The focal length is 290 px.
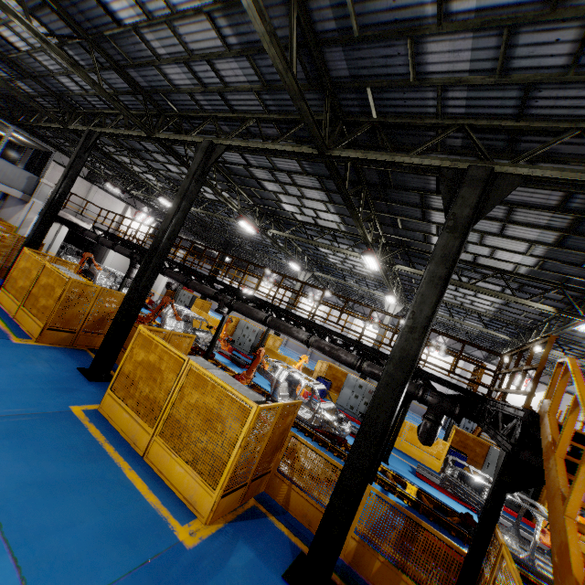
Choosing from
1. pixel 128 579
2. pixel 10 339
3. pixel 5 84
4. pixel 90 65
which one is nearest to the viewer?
pixel 128 579

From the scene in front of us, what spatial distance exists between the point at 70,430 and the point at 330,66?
30.7 feet

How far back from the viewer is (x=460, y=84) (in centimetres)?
535

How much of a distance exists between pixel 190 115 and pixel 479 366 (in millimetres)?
12549

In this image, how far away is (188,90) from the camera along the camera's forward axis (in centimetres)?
912

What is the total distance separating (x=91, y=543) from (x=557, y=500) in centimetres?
593

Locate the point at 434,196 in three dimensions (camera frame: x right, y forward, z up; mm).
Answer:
(4396, 9047, 2954)

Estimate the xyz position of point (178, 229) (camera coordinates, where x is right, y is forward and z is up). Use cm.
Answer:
(-359, 923, 198)

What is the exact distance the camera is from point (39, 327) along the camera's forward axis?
931 centimetres

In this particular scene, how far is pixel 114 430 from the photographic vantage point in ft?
21.9

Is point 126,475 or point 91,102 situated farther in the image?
point 91,102

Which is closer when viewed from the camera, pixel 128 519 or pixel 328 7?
pixel 128 519

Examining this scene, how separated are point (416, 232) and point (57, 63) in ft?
50.4

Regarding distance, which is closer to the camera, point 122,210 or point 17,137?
point 17,137

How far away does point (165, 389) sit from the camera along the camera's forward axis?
6.43 m

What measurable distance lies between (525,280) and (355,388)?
10847 mm

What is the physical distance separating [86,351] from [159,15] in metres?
10.0

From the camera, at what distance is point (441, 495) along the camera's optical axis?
38.0 ft

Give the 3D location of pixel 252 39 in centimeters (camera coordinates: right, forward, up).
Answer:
(-88, 644, 557)

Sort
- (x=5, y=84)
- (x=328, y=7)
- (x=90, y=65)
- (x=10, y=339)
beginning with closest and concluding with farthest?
(x=328, y=7), (x=10, y=339), (x=90, y=65), (x=5, y=84)

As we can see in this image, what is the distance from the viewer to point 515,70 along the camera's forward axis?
4.82 m

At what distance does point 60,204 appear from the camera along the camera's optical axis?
1320 cm

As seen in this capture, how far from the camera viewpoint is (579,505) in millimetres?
3316
